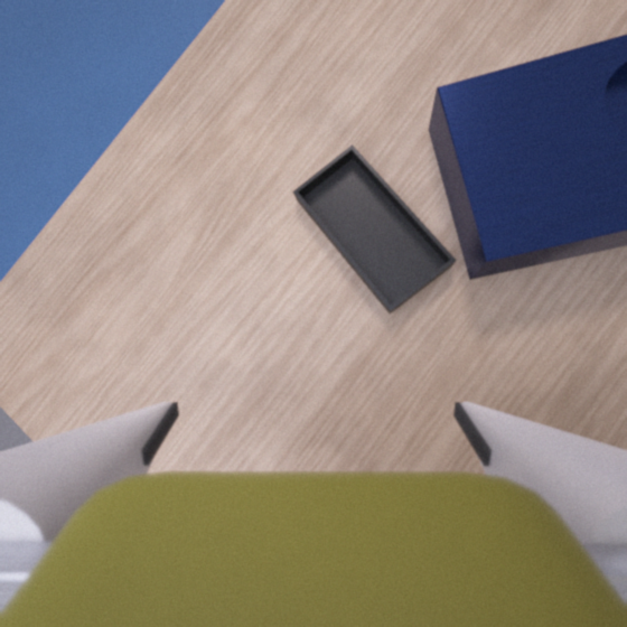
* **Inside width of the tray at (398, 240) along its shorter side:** 3.1 centimetres
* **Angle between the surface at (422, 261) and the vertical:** 90°
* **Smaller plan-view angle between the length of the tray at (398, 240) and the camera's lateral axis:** 53°
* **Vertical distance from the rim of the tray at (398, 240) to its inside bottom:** 0.8 centimetres
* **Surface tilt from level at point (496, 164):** 0°
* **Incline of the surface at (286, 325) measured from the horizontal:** 0°
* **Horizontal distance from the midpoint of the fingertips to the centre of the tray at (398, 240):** 7.7 centimetres
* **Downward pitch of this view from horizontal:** 77°
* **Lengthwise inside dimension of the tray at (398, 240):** 6.8 centimetres
